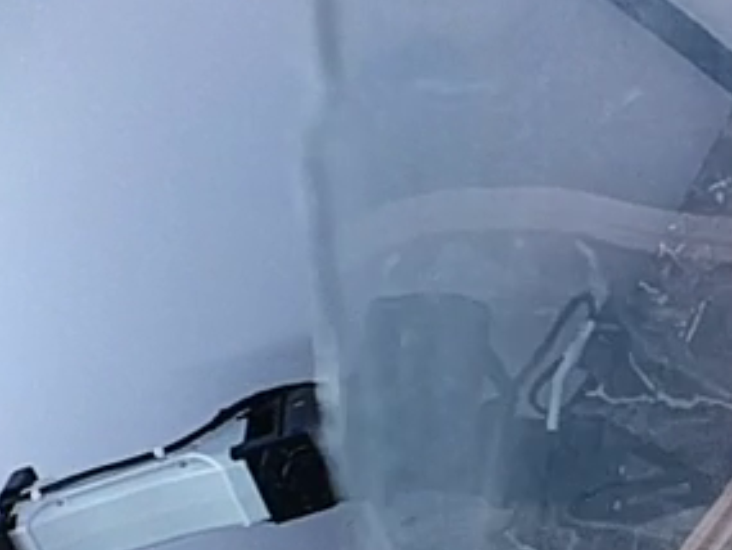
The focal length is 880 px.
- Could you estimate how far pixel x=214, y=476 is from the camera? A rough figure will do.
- 53 cm
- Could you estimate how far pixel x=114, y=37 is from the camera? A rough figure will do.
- 78 cm
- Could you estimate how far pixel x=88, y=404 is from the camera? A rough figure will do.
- 81 cm
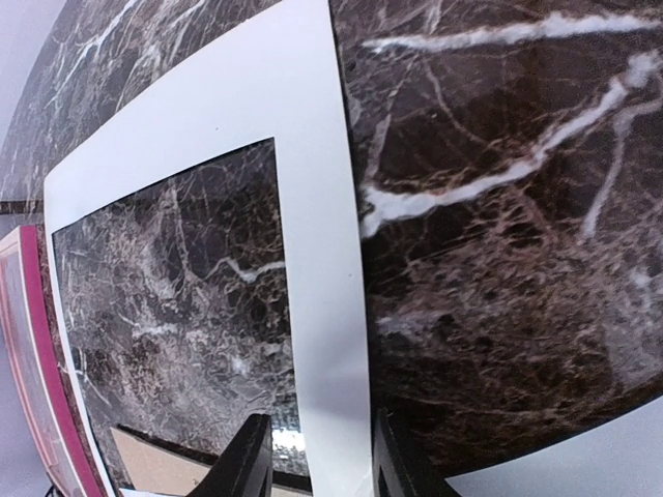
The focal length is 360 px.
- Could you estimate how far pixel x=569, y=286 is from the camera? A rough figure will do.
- 7 cm
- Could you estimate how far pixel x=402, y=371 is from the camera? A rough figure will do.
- 9 cm
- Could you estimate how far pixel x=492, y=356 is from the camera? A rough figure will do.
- 8 cm
